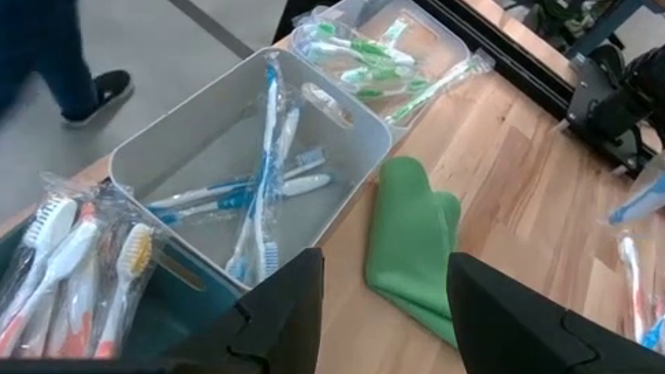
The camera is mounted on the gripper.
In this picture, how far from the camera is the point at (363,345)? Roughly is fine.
36 centimeters
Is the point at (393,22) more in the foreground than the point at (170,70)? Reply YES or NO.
YES
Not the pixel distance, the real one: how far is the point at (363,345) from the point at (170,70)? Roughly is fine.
143 centimeters
